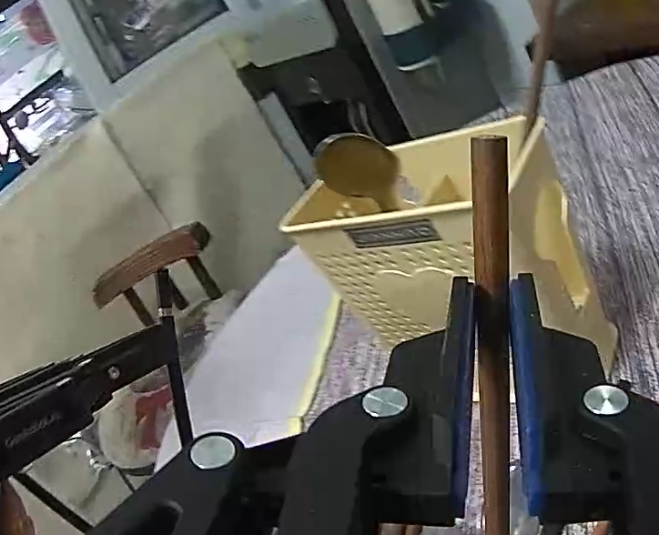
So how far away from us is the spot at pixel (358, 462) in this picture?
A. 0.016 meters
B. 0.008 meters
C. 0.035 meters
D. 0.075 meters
D. 0.075 meters
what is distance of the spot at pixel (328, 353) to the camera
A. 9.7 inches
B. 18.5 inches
B. 18.5 inches
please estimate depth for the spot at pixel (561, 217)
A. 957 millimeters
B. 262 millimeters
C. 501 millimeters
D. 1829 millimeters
B. 262 millimeters
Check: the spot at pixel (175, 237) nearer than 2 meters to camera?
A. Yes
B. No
A. Yes
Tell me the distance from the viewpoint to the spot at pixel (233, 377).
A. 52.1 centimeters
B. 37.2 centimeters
A. 52.1 centimeters
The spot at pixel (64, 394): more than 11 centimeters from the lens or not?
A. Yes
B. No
A. Yes
